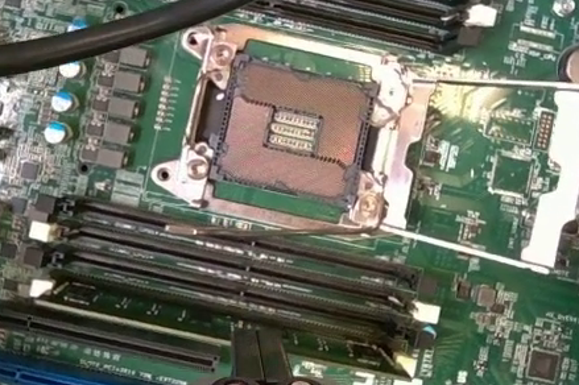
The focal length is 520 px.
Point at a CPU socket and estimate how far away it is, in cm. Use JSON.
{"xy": [277, 128], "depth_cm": 21.1}
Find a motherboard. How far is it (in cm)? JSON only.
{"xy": [377, 164], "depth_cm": 20.6}
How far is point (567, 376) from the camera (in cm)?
21.1
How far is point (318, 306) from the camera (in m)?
0.207
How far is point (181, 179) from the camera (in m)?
0.207
